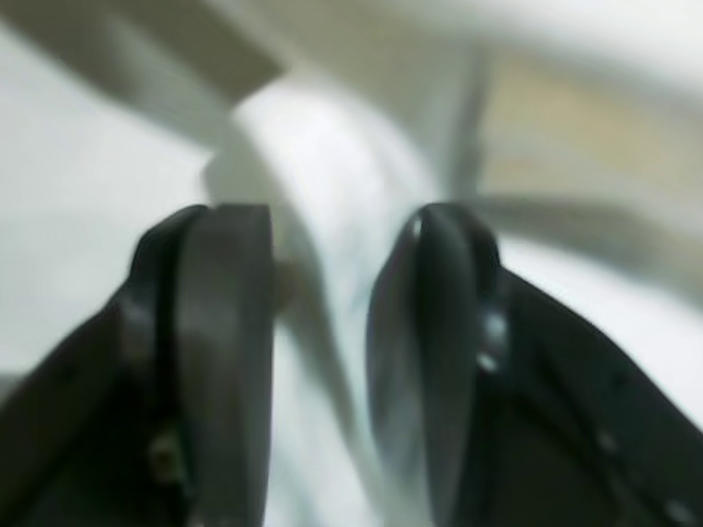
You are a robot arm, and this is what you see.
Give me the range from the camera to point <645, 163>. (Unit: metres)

0.136 m

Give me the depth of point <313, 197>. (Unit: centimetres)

12.6 cm

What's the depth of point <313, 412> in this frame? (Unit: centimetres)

12.5 cm

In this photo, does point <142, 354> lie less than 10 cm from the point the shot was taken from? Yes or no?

yes

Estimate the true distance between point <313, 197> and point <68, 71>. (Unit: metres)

0.046 m

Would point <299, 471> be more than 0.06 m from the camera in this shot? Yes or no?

yes

